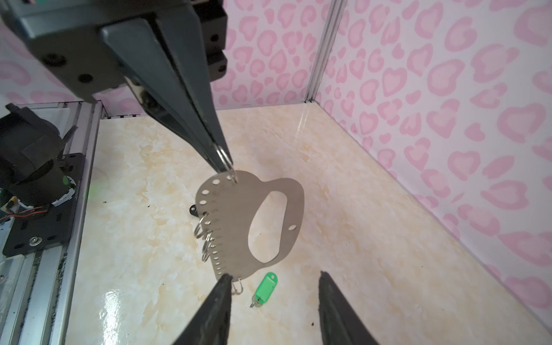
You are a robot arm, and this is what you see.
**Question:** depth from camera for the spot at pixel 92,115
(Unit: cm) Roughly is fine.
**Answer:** 52 cm

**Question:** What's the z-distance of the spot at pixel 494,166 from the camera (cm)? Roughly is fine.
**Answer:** 40 cm

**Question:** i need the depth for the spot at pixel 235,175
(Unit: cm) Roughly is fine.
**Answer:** 12 cm

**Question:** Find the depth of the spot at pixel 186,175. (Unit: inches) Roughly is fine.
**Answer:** 17 in

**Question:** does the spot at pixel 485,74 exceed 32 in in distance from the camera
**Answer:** nope

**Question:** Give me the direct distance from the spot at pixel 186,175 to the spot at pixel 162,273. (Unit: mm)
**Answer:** 197 mm

